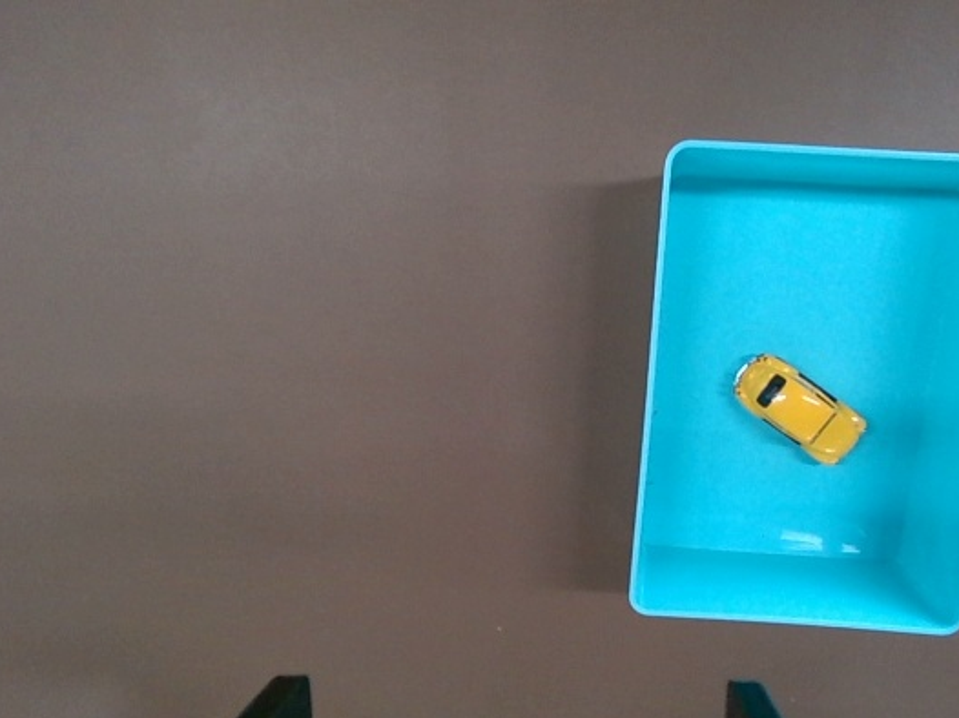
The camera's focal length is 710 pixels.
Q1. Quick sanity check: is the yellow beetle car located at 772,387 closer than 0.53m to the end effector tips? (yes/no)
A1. yes

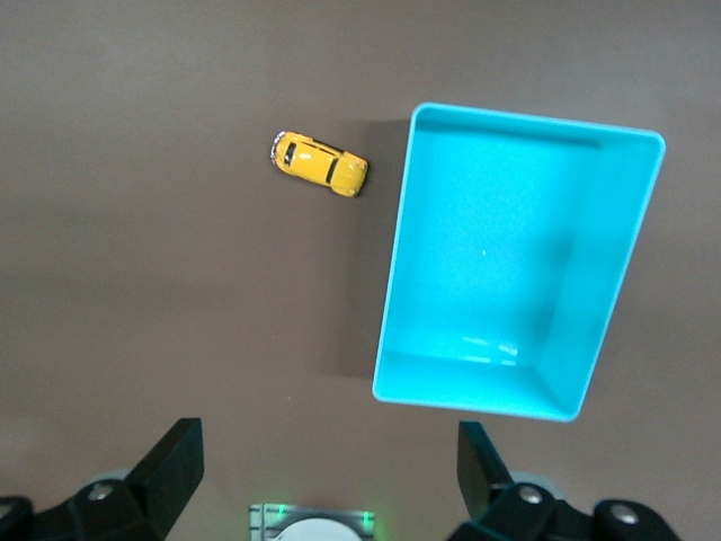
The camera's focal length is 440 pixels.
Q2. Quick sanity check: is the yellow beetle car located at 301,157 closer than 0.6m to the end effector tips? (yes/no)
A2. yes

